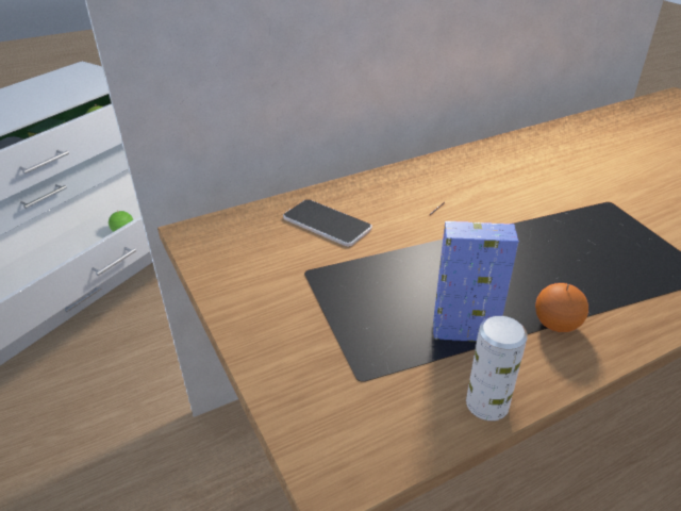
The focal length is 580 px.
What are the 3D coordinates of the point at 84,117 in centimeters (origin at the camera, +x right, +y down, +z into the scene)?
(-70.9, -38.2, 160.0)

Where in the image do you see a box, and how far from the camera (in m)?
(472, 277), 0.753 m

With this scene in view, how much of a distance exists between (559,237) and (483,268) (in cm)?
34.9

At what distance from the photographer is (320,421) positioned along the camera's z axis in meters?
0.718

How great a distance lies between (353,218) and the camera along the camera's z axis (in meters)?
1.067

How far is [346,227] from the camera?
41.13 inches

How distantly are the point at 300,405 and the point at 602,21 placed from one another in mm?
1322

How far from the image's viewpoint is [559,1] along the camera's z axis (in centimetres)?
139.2

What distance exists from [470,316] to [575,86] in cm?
106.2

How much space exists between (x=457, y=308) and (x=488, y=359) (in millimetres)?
142

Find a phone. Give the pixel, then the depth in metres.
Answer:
(328, 223), 1.056 metres

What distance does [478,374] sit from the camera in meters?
0.679

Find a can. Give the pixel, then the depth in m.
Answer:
(495,367), 0.655 m

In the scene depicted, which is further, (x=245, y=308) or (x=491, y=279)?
(x=245, y=308)

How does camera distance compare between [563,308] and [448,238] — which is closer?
[448,238]

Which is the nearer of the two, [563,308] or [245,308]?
[563,308]

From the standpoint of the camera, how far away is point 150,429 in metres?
1.528

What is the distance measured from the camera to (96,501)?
136.7 cm

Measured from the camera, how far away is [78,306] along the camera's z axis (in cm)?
187.8

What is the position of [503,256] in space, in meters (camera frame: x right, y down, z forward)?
(0.206, 0.001, 0.728)
